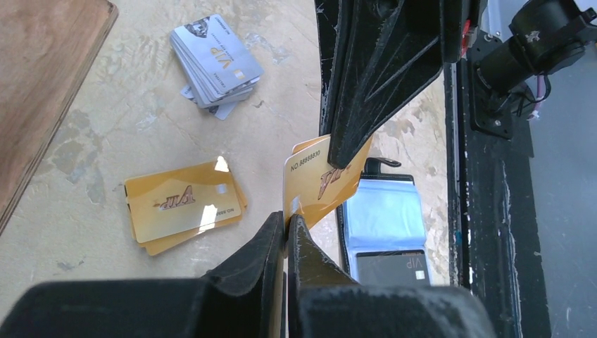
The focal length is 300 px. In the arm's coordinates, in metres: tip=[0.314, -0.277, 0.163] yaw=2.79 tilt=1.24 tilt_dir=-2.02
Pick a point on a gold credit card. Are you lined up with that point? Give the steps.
Gold credit card: at (319, 186)
Going straight down, the gripper lands at: (250, 255)
Error right in the picture ≈ 0.017 m
Error up in the picture ≈ 0.020 m
Picture right, in the arm's axes = (cos(yaw), sin(yaw)) = (cos(2.79), sin(2.79)) = (-0.939, 0.344)
Picture up, in the arm's axes = (-sin(yaw), cos(yaw)) = (-0.344, -0.939)
Move = error right * picture right + error up * picture up = 0.017 * (-0.939, 0.344) + 0.020 * (-0.344, -0.939) = (-0.023, -0.013) m
Goal = tip + move = (0.314, -0.277) + (-0.023, -0.013) = (0.291, -0.290) m
Distance to move = sqrt((-0.023)^2 + (-0.013)^2) = 0.026 m
Lined up (within 0.02 m)? 0.026 >= 0.02, so no
